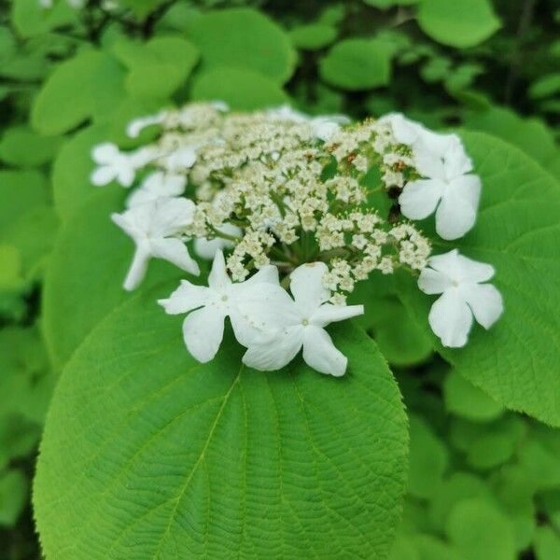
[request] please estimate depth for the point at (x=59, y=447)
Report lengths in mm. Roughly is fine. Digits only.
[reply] 239
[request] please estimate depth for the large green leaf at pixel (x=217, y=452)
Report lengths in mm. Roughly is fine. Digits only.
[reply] 228
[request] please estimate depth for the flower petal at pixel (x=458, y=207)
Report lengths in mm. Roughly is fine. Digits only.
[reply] 243
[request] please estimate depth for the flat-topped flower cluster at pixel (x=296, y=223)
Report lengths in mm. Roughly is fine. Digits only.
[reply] 233
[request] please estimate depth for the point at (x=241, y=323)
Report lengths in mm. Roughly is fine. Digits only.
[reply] 223
